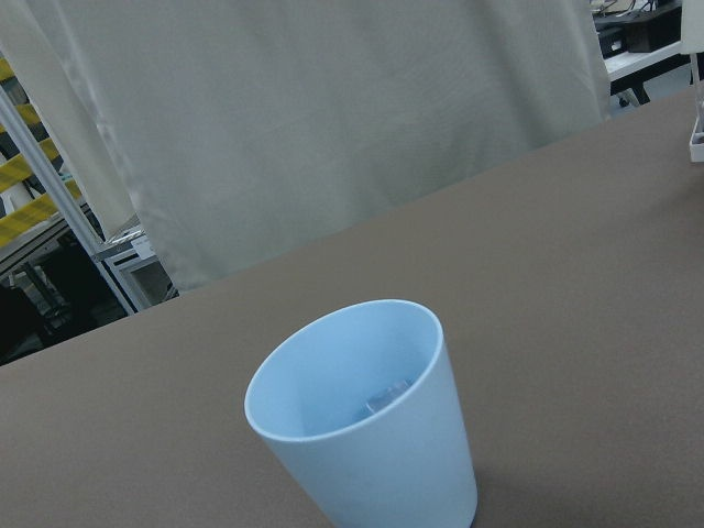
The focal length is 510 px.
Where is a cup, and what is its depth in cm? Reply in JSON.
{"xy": [353, 402], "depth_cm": 22.6}
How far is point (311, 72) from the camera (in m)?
1.018
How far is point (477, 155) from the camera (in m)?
1.105
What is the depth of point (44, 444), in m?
0.444
